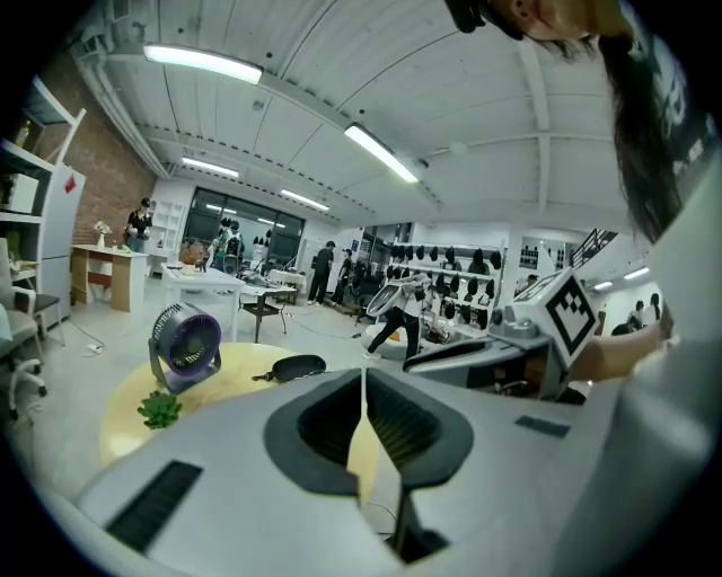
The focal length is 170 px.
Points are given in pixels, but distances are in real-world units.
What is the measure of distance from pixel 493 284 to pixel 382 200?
2.944 metres

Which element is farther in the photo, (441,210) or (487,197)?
(441,210)

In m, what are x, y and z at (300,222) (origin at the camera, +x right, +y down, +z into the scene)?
(-1.880, -1.980, 4.893)

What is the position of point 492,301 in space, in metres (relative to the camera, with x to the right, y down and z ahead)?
(1.779, 0.204, 1.979)

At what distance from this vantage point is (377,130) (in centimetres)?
167.3

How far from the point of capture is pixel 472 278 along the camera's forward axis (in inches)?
86.48

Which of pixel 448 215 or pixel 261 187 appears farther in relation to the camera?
pixel 261 187

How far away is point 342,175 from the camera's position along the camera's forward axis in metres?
2.979

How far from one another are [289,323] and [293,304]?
129.7 cm

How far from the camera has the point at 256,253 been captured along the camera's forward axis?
4.315m

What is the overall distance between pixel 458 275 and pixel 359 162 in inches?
96.66

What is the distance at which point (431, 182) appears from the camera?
2518mm

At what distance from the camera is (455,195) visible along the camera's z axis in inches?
105.76

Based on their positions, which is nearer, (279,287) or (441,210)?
(279,287)

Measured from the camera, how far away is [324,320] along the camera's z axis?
10.932 feet

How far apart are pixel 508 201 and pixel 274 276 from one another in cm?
503.0

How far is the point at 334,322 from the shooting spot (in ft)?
10.975

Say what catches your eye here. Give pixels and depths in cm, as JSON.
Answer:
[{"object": "case", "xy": [297, 366], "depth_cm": 45.8}]
